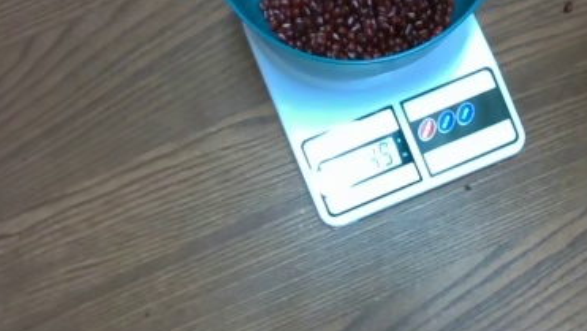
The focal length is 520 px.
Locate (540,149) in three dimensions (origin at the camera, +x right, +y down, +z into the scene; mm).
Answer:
(177, -12, 350)

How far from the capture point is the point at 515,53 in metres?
0.367

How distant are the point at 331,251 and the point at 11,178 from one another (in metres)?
0.237

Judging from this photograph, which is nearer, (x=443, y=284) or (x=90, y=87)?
(x=443, y=284)

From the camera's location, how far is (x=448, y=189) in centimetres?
35.4

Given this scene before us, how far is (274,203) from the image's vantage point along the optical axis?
371 millimetres

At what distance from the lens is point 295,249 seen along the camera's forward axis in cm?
36.2

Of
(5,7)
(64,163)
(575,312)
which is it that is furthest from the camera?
(5,7)

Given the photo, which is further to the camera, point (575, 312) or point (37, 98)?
point (37, 98)

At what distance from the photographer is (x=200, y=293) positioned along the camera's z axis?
14.42 inches

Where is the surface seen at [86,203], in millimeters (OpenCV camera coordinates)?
(-146, 28, 393)

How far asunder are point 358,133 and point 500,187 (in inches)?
4.27

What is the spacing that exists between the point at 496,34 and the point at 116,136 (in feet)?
0.947

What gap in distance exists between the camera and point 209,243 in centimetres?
37.3

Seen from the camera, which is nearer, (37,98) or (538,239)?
(538,239)

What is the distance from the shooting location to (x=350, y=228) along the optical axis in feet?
1.178

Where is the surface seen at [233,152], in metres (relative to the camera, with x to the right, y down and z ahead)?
(-0.042, -0.008, 0.384)

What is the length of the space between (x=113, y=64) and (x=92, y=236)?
0.128 meters

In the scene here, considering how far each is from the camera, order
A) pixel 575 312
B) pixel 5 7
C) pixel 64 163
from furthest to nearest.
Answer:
1. pixel 5 7
2. pixel 64 163
3. pixel 575 312

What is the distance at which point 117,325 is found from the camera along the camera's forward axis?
371mm

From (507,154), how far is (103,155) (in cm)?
28.8

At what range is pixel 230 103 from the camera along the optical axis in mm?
392

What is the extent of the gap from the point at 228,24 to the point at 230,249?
16.7 cm
